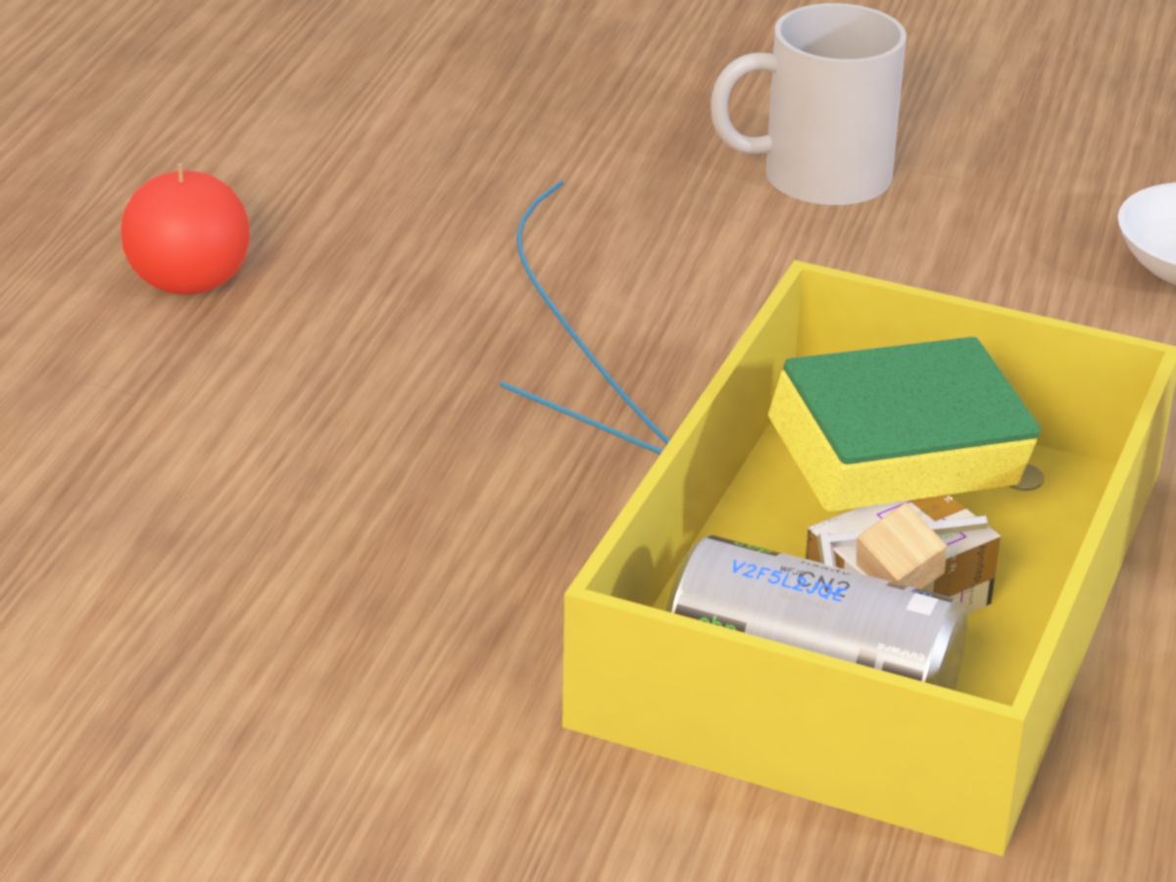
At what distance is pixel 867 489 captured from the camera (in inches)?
46.61

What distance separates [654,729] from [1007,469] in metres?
0.225

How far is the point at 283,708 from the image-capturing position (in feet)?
3.751

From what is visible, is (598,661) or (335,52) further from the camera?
(335,52)

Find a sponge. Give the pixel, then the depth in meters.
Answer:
(903, 422), 1.187 meters

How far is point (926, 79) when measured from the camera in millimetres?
1651

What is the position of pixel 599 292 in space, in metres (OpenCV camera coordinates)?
(0.006, -0.083, 1.433)

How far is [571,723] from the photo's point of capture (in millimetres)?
1133

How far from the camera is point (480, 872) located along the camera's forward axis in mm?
1062

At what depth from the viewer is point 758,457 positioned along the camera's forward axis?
1.302m

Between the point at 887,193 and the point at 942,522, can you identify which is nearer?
the point at 942,522

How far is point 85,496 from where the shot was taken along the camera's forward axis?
127.0 centimetres

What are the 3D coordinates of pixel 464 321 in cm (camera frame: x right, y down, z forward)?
(-6.8, -6.5, 140.6)

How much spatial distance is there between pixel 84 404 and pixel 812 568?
424 millimetres

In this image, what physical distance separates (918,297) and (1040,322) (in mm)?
62

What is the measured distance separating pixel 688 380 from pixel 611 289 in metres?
0.099

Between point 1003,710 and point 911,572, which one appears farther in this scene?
point 911,572

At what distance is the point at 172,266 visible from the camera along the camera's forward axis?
1388mm
